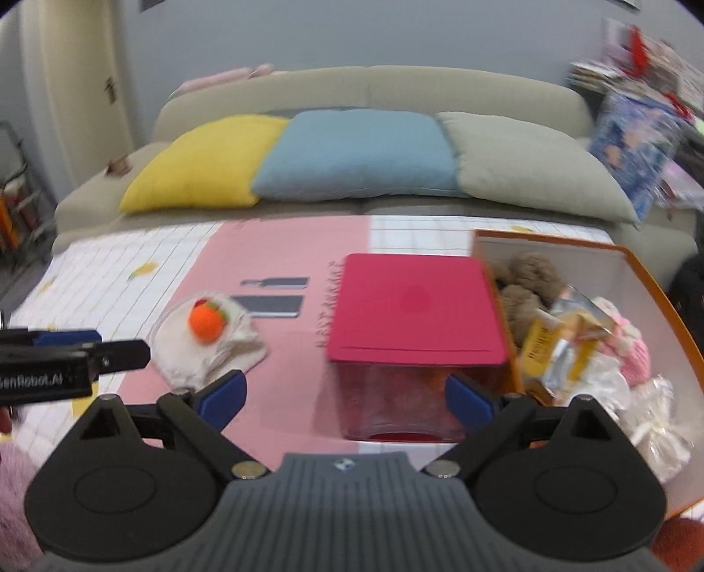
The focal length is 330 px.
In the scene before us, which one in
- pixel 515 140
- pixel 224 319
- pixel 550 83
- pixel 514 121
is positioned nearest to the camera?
pixel 224 319

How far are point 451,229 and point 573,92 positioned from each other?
1178 mm

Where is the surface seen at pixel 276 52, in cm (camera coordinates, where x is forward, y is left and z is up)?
(113.1, 32.0, 107.8)

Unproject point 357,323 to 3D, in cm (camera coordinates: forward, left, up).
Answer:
(22.4, -0.6, -1.7)

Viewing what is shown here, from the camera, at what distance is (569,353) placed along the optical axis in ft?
0.788

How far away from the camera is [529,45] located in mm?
960

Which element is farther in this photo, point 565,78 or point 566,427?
point 565,78

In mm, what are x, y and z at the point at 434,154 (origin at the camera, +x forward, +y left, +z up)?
(611, -173, 291)

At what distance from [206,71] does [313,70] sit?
0.560m

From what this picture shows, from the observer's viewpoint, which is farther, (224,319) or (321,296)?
(321,296)

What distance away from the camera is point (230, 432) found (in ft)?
0.935

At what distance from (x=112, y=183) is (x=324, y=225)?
0.828m

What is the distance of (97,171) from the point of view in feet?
6.574

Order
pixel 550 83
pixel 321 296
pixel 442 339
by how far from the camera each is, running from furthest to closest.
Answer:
pixel 550 83 → pixel 321 296 → pixel 442 339

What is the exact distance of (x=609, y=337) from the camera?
0.744 ft

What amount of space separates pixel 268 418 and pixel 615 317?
0.351 metres

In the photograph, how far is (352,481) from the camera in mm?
52

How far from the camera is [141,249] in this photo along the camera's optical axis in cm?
57.6

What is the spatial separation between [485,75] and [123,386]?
1.463 metres

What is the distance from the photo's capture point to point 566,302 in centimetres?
26.7

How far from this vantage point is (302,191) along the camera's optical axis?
62.5 cm

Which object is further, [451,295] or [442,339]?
[451,295]

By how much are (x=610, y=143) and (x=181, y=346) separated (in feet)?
3.553
